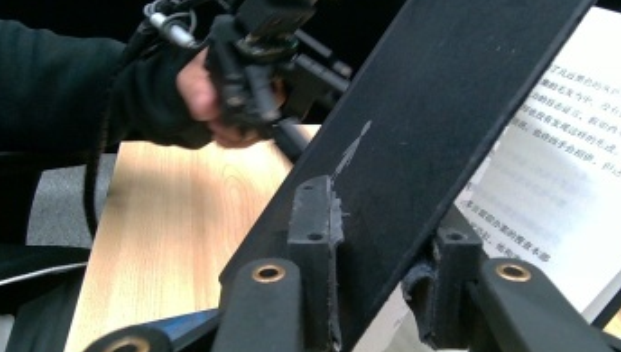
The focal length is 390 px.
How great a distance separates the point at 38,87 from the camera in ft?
1.117

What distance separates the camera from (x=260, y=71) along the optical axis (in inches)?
10.17

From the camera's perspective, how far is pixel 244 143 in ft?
1.078

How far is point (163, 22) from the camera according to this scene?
0.285 metres

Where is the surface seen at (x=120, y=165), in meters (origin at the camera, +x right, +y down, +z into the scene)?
(-0.220, -0.012, 0.468)

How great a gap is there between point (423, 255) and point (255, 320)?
0.038 metres

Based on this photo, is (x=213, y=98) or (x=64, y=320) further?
(x=64, y=320)

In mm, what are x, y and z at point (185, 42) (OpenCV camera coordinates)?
(-88, -94, 282)

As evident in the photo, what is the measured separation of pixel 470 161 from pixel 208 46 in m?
0.250

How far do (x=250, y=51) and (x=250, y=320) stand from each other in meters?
0.229

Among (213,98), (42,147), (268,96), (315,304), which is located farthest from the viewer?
(42,147)

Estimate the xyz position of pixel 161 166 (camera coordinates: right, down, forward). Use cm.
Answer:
(-17.5, -1.1, 47.4)

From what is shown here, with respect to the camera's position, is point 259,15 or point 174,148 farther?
point 174,148

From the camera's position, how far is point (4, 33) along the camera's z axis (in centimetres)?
33.7

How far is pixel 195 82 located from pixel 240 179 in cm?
20.5

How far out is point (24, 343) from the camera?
0.336 metres

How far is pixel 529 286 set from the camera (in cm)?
6.3

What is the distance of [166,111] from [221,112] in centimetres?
6.4

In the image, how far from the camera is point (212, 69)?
0.874 ft

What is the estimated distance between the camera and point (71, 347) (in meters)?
0.268

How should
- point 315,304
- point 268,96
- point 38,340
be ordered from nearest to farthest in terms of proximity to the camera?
point 315,304, point 268,96, point 38,340

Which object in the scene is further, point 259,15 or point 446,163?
point 259,15

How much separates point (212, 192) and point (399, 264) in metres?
0.383
